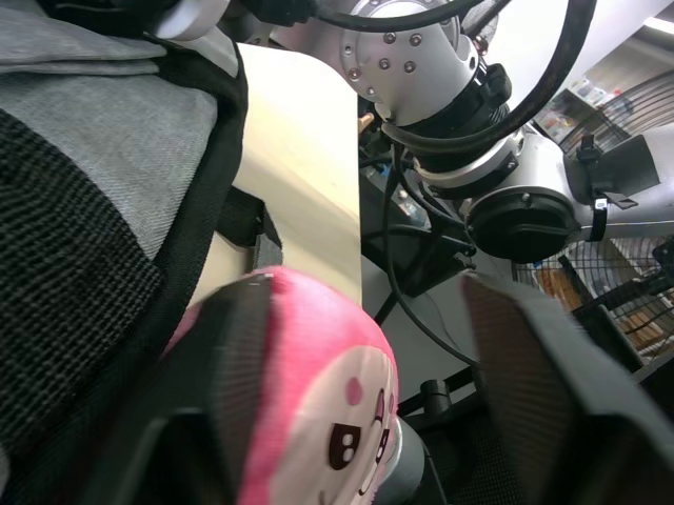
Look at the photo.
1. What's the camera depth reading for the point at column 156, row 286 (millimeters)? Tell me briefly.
Its depth is about 99 mm.
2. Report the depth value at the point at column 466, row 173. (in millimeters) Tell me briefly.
It's about 239 mm away.
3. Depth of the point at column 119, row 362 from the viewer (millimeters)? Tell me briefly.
Roughly 86 mm.
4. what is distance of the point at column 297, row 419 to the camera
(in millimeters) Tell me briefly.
84 mm, roughly.
